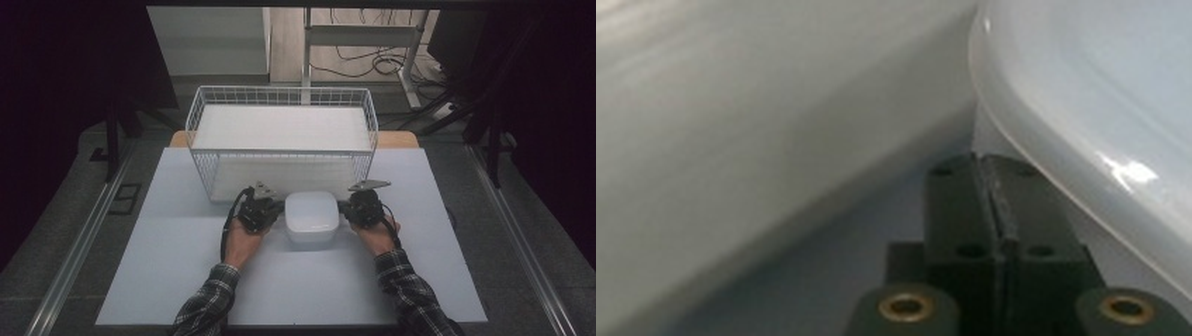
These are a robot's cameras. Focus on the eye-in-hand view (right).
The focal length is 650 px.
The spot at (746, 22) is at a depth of 17 cm.
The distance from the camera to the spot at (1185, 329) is 7 cm.
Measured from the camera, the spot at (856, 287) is 14 cm away.
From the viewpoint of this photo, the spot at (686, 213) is 14 cm away.
